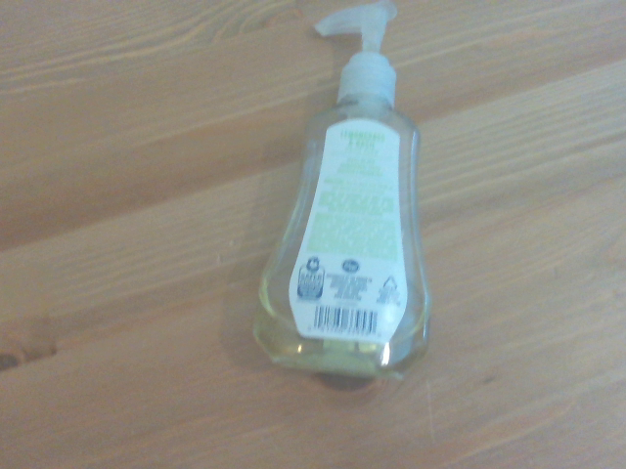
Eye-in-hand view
How far does the sanitizer lie from the point of view of this shot, in centimetres? Leave out the unit.
24.9
Give an estimate of the distance between the surface at 545,130 and the surface at 383,341. Answer in centimetres. Leave out the unit.
14.3
Checking: how far is the surface at 110,143 from my camera right now, in centimetres? Leave out the unit.
29.8
